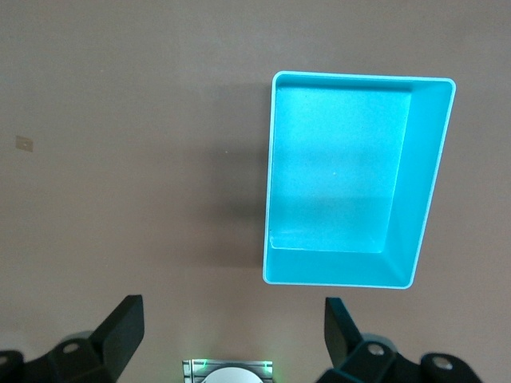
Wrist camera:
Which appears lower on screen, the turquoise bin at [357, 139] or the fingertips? the fingertips
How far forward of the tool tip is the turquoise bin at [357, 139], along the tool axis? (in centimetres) roughly 37.1 cm
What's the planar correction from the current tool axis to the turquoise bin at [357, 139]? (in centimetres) 18.3 cm to the right, then 10.8 cm up
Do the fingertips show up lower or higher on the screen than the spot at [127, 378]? higher
